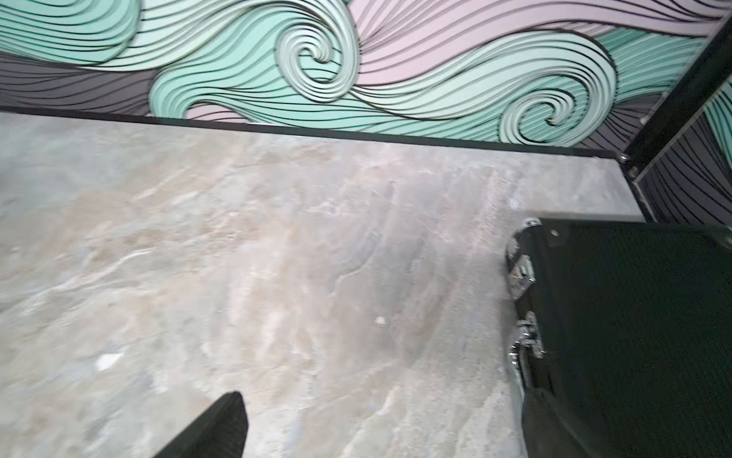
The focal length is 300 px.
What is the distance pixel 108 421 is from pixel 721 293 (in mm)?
526

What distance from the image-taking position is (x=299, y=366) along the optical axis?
0.908 ft

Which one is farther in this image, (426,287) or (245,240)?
(245,240)

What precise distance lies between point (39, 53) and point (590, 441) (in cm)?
71.1

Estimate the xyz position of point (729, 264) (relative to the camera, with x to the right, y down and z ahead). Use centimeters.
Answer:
(34.0, 3.1, 26.7)

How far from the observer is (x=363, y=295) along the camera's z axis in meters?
0.316

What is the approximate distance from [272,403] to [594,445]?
0.823 ft

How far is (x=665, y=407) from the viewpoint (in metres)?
0.200

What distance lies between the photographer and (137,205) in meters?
0.382

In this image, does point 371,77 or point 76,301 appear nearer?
point 76,301

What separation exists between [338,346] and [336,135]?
0.306 meters

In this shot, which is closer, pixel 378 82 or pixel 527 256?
pixel 527 256

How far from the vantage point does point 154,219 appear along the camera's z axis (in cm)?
37.0

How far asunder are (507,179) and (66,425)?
0.511 m

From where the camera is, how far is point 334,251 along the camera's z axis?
345mm

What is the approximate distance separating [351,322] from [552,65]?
1.269 ft

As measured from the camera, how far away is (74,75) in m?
0.479

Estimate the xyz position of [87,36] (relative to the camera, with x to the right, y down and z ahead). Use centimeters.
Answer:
(-37.7, -24.2, 43.5)

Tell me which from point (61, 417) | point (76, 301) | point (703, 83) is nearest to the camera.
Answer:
point (61, 417)

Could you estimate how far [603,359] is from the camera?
0.218 m

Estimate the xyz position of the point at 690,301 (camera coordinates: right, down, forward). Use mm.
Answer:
(276, 57, 244)

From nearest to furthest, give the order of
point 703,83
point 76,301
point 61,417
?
point 61,417, point 76,301, point 703,83

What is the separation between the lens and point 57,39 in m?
0.444
